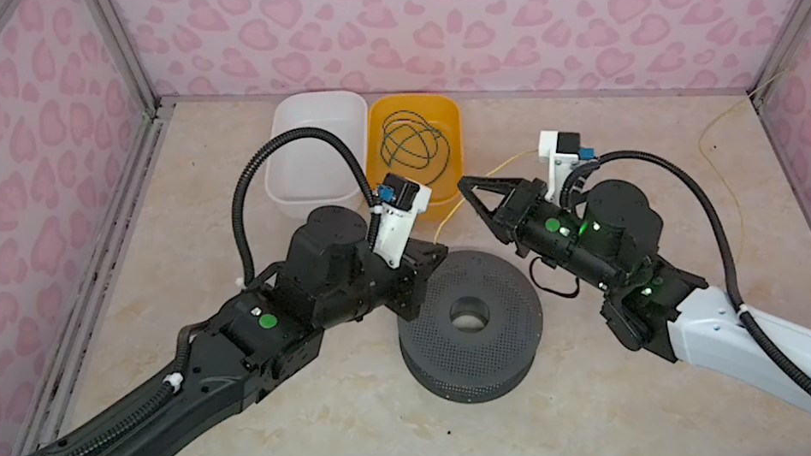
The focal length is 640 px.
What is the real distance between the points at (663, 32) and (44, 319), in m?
1.122
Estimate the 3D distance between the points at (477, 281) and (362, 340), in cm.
18.7
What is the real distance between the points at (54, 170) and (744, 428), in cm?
105.7
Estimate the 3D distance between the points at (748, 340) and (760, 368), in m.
0.023
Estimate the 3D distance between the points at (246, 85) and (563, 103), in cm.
61.7
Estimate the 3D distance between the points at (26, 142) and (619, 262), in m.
0.823
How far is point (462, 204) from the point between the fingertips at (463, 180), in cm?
3.0
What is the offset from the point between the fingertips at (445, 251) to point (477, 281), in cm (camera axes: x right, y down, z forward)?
5.2, 6.5, 15.2
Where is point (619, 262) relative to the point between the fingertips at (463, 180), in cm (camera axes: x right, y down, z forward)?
14.0, 7.1, -14.5
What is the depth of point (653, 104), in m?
1.228
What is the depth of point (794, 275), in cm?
99.5
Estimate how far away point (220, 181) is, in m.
1.120
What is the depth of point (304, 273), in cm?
57.2
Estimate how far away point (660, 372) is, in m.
0.896
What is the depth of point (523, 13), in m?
1.129
